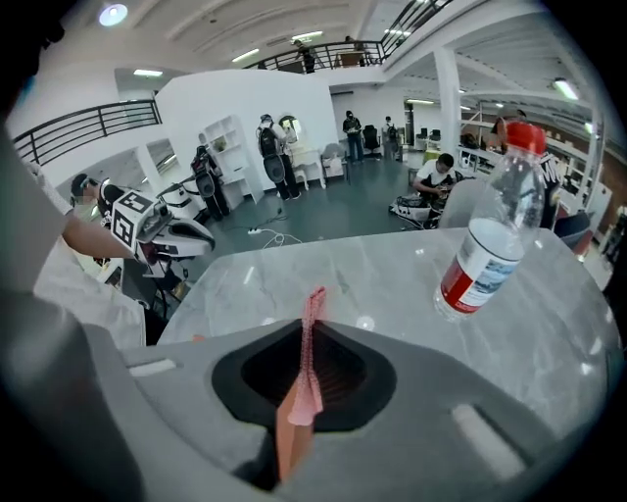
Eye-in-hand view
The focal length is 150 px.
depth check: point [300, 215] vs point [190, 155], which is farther point [190, 155]
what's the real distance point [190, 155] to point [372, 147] 4.83 metres
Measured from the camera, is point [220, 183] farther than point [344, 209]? yes
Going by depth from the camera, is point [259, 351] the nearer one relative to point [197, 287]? yes
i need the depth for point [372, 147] 3.73 metres
